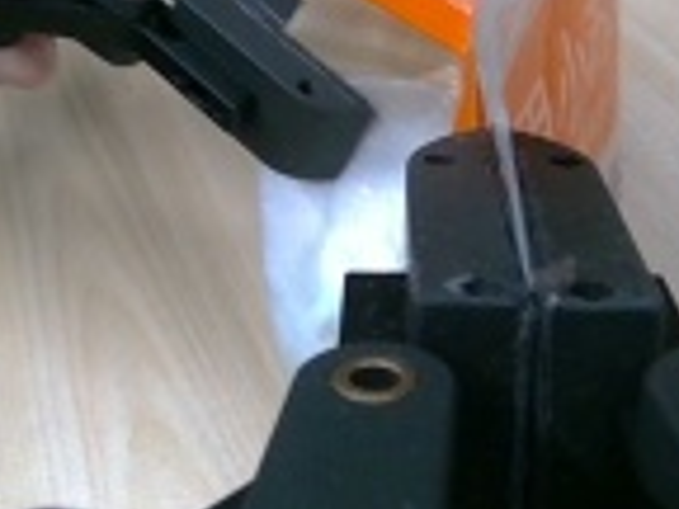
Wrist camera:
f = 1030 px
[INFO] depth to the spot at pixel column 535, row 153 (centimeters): 10.7
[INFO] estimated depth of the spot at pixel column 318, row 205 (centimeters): 19.0
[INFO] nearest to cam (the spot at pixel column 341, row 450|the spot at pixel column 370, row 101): spot at pixel column 341, row 450
